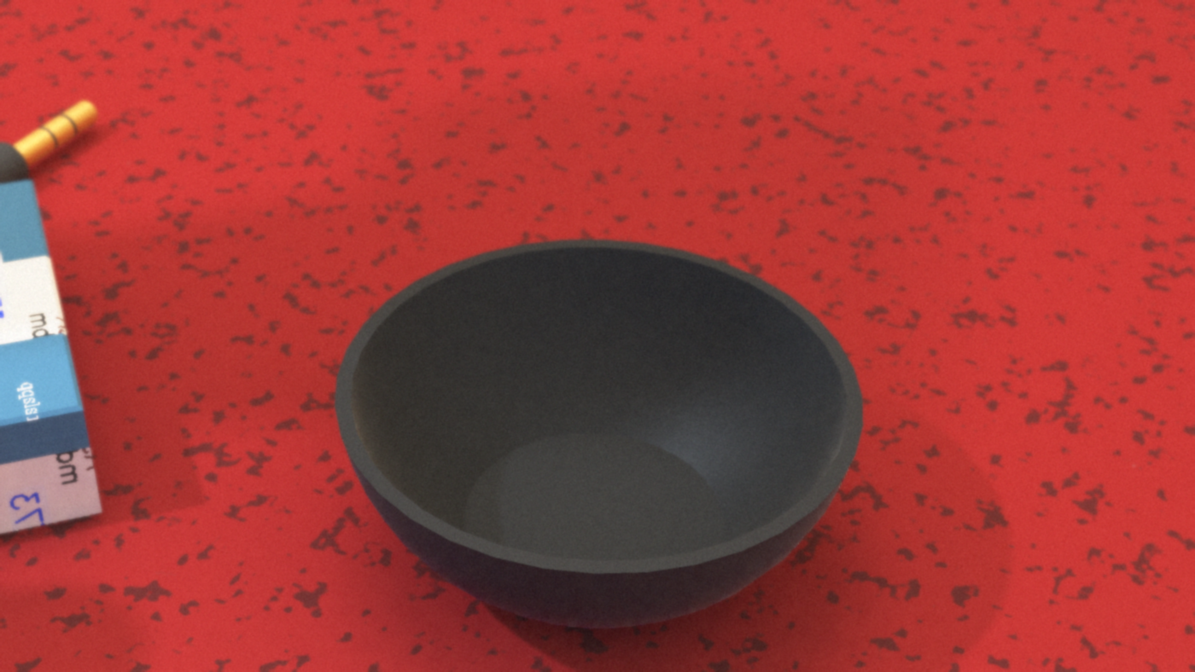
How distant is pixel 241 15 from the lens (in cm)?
52.9

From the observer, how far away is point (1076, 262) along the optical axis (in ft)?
1.447

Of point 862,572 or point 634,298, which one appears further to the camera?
point 634,298

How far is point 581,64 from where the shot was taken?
0.512 metres

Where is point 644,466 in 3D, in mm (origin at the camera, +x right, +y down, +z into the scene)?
(10, 27, 369)

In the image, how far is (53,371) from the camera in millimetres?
349

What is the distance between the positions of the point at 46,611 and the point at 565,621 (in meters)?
0.100

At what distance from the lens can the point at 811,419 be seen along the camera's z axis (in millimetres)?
351

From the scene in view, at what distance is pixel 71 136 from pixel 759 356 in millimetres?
203

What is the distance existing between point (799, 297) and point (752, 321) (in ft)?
0.202

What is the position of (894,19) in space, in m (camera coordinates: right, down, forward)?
(0.090, -0.096, 0.542)

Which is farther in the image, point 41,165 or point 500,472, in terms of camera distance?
point 41,165

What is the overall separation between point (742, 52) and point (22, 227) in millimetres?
222

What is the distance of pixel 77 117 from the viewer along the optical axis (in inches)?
18.27

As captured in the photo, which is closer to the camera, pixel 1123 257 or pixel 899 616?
pixel 899 616

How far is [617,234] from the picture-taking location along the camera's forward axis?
1.457 ft

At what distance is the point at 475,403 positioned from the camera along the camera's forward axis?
37.0 cm
